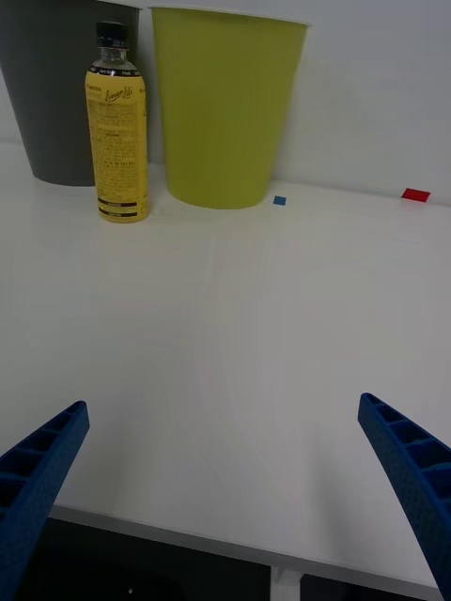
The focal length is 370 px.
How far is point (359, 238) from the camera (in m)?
0.503
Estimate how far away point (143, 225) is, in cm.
46.7
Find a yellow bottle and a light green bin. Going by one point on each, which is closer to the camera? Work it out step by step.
Yellow bottle: pixel (116, 130), depth ≈ 40.1 cm
Light green bin: pixel (225, 103), depth ≈ 44.4 cm
Depths: 40.1 < 44.4
Answer: yellow bottle
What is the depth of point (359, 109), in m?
0.595
